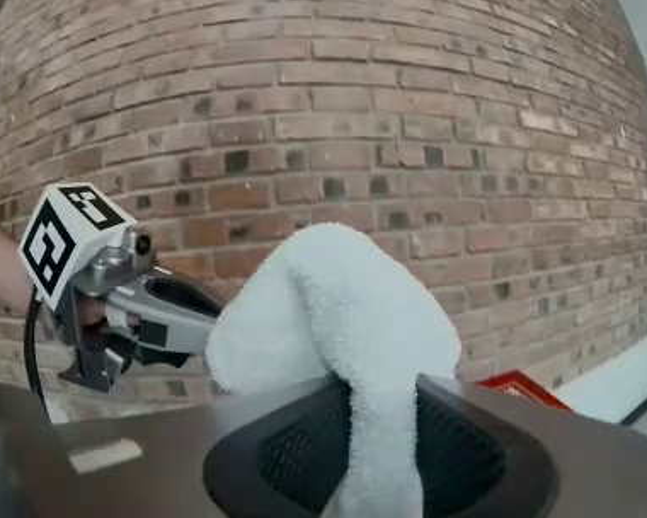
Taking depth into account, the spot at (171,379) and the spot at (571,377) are 102.3 cm apart.
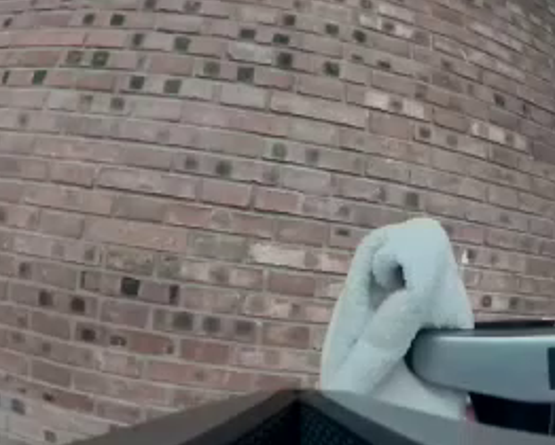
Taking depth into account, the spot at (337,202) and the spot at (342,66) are 35.0 cm apart.
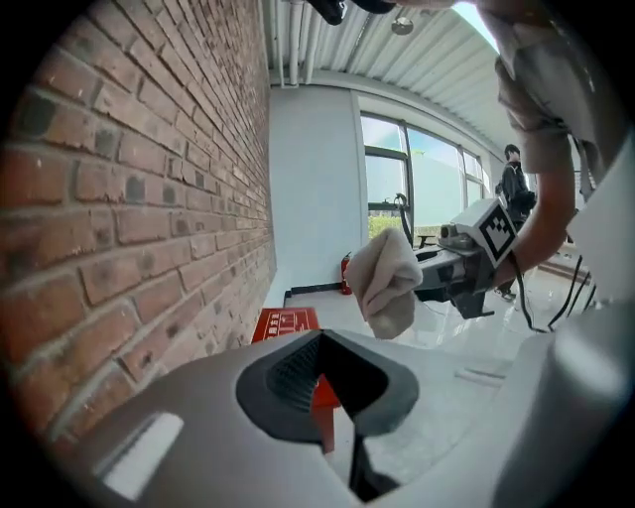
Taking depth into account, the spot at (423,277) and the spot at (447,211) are 331.4 cm apart.
